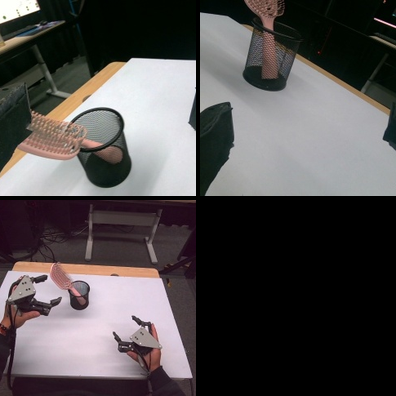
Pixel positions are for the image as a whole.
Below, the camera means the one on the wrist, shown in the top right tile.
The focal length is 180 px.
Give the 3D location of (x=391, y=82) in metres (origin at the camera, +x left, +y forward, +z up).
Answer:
(-0.830, 1.587, 0.142)

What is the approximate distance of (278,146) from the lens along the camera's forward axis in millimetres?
213

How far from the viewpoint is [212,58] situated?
0.333m

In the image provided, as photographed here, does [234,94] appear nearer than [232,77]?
Yes

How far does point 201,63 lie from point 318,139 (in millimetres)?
238

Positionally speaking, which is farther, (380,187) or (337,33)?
(337,33)

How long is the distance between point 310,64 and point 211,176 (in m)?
0.505

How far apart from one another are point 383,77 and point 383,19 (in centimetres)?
48.0

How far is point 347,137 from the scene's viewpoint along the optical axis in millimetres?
279

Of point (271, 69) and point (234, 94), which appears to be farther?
point (271, 69)

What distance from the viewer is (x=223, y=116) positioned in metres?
0.078

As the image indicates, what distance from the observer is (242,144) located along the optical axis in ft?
0.647

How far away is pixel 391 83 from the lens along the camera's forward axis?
1.590 metres

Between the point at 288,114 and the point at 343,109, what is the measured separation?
0.128m

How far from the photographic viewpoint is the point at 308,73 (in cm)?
44.4

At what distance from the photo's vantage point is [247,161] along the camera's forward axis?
0.182 m

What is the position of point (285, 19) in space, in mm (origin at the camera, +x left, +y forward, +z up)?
(119, 1647, 727)
